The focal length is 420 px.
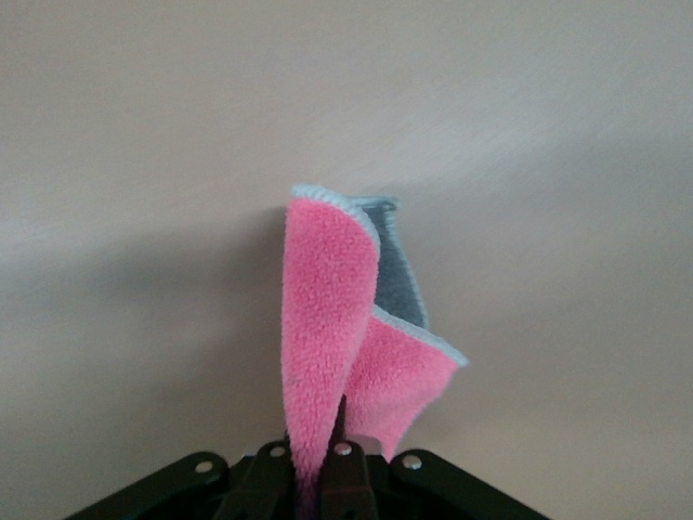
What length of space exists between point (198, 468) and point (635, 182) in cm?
22.5

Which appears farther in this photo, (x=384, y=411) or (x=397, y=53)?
(x=397, y=53)

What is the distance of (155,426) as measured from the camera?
19.8cm

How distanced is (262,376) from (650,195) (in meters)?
0.21

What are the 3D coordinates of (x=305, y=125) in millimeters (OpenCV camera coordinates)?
(-20, -62, 190)

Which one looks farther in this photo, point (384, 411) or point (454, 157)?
point (454, 157)

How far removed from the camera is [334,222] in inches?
5.49

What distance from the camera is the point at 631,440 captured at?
220mm

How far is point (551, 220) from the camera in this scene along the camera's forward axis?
0.20 meters

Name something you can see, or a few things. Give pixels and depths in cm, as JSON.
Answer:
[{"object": "cloth", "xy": [330, 326], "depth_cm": 13.1}]

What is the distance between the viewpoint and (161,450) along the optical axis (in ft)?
0.66

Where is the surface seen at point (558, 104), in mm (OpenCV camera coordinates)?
(100, -75, 198)

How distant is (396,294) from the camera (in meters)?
0.19

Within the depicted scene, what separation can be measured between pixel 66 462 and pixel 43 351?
5.4cm

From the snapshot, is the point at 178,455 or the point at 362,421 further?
the point at 178,455

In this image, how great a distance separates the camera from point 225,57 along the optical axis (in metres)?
0.18

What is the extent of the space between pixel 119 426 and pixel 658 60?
1.023 ft

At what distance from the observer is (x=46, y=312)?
0.19m
